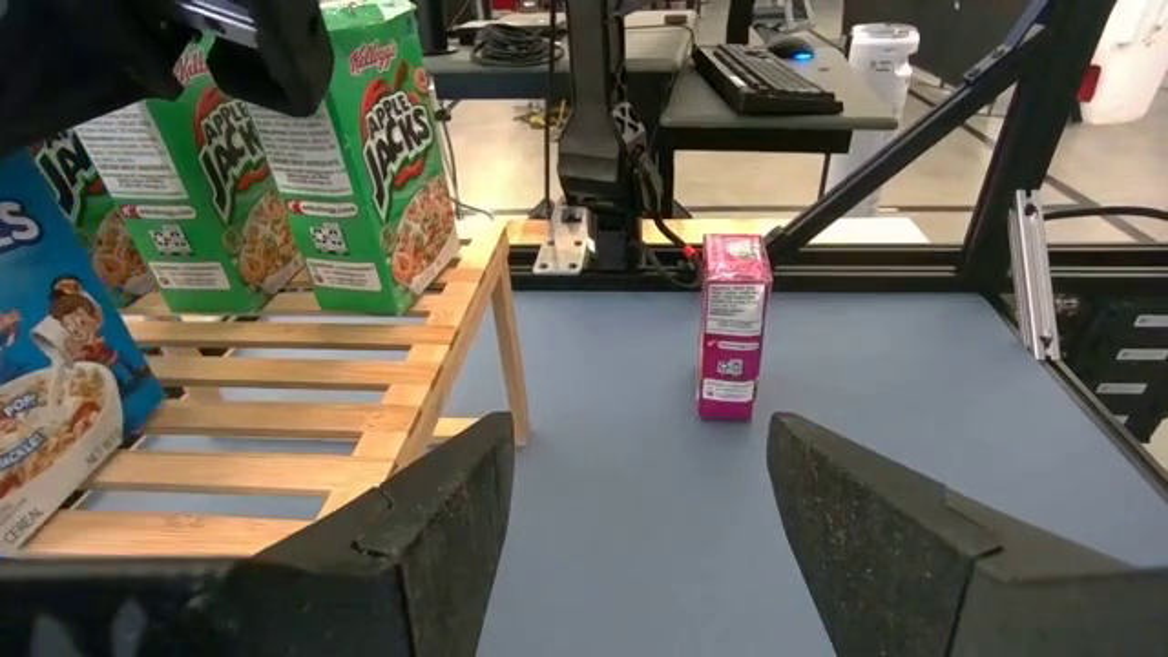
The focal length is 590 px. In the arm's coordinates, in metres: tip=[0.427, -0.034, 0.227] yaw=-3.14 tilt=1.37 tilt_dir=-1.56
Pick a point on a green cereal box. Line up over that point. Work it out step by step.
Green cereal box: pixel (354, 156)
Where the gripper would land: below the picture
Gap right in the picture ≈ -0.100 m
Gap up in the picture ≈ 0.144 m
Picture right, in the arm's axes = (cos(yaw), sin(yaw)) = (cos(-3.14), sin(-3.14)) = (-1.000, -0.002)
Picture up, in the arm's axes = (-sin(yaw), cos(yaw)) = (0.002, -1.000)
Move = gap right × picture right + gap up × picture up = -0.100 × (-1.000, -0.002) + 0.144 × (0.002, -1.000) = (0.100, -0.144) m
Target = tip + move = (0.427, -0.034) + (0.100, -0.144) = (0.527, -0.178) m
Length of the move = √(0.100² + (-0.144)²) = 0.175 m
Lined up already (within 0.02 m)? 0.175 ≥ 0.02, so no
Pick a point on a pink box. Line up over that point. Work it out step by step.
Pink box: pixel (736, 281)
Where the gripper would land: below the picture
Gap right in the picture ≈ 0.079 m
Gap up in the picture ≈ 0.257 m
Picture right, in the arm's axes = (cos(yaw), sin(yaw)) = (cos(-3.14), sin(-3.14)) = (-1.000, -0.002)
Picture up, in the arm's axes = (-sin(yaw), cos(yaw)) = (0.002, -1.000)
Move = gap right × picture right + gap up × picture up = 0.079 × (-1.000, -0.002) + 0.257 × (0.002, -1.000) = (-0.078, -0.257) m
Target = tip + move = (0.427, -0.034) + (-0.078, -0.257) = (0.349, -0.291) m
Length of the move = √((-0.078)² + (-0.257)²) = 0.269 m
Lined up already (within 0.02 m)? 0.269 ≥ 0.02, so no
